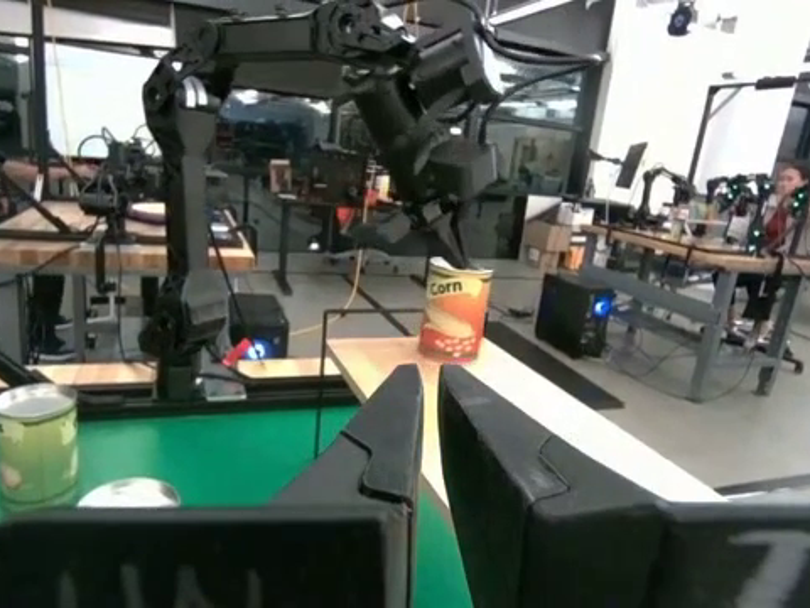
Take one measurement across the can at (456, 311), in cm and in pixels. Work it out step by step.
True size ≈ 6.3 cm
Edge pixels: (426, 307), (485, 315)
Size in the image = √((485 − 426)² + (315 − 307)²) = 60 px
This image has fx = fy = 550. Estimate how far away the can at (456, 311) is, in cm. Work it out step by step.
Depth = focal length × true size / size in the image = 550 × 6.3 / 60 = 57.8 cm
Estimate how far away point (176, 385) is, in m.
0.704
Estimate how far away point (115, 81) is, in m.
3.990
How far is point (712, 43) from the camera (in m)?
4.900
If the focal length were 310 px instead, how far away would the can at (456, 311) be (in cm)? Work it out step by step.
Depth = focal length × true size / size in the image = 310 × 6.3 / 60 = 32.5 cm
